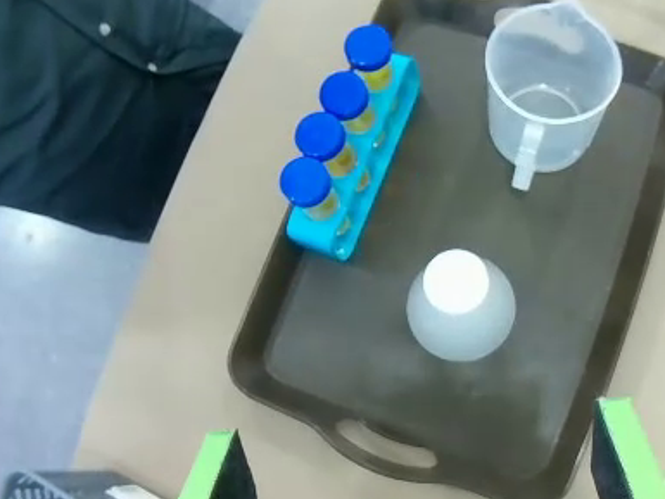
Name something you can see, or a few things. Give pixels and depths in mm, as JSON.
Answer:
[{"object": "flask", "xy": [462, 306], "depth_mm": 355}]

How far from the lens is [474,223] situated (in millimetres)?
504

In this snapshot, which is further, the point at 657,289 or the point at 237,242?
the point at 237,242

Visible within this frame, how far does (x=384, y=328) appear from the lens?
0.503 meters

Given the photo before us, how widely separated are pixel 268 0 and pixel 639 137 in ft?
1.252

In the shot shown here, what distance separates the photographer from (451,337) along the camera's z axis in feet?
1.270

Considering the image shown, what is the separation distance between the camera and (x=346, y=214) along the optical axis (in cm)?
47.8

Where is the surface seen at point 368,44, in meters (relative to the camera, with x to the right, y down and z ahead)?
(0.025, -0.148, 0.434)

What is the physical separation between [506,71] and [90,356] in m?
1.433

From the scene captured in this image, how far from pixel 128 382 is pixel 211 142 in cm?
23.7

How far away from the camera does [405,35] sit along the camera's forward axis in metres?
0.556

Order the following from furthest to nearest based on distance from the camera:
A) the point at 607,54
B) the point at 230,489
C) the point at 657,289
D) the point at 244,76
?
1. the point at 244,76
2. the point at 657,289
3. the point at 607,54
4. the point at 230,489

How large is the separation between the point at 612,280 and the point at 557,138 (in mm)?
133

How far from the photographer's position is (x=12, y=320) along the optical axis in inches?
65.85

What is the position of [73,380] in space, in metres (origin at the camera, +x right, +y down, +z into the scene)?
(-0.707, 0.353, 1.585)

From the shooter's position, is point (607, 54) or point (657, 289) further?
point (657, 289)

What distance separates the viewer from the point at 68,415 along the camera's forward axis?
1570 mm

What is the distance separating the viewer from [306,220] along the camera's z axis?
0.478 m
